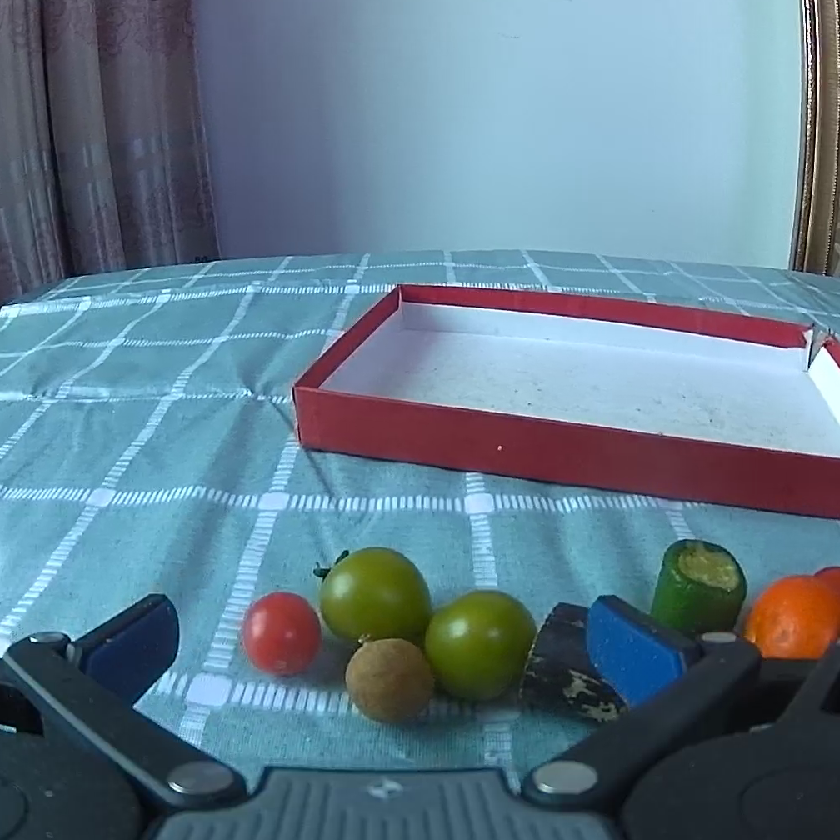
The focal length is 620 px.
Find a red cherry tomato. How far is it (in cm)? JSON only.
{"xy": [282, 645], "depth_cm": 18.4}
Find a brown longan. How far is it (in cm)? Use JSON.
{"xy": [390, 681], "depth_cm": 16.5}
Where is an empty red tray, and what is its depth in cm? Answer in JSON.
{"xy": [602, 455], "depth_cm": 26.0}
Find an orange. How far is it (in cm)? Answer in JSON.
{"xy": [796, 629], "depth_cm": 14.7}
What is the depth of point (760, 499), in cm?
24.7
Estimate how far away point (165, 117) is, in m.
1.143
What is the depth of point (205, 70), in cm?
115.4
